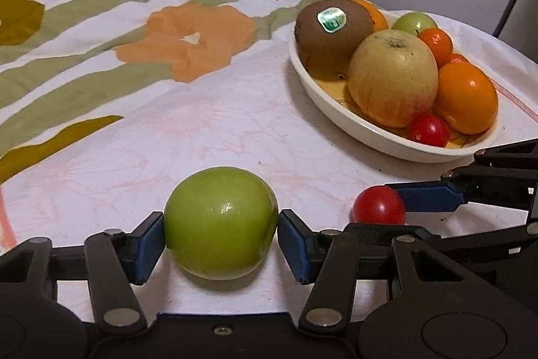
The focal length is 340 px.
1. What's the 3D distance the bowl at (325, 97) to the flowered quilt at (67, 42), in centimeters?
Roughly 57.0 centimeters.
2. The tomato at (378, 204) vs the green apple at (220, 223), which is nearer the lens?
The green apple.
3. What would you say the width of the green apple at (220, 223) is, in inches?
Roughly 1.9 inches.
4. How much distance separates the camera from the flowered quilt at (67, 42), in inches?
Roughly 24.1 inches.
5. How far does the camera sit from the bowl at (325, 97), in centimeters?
Roughly 21.6 centimeters.
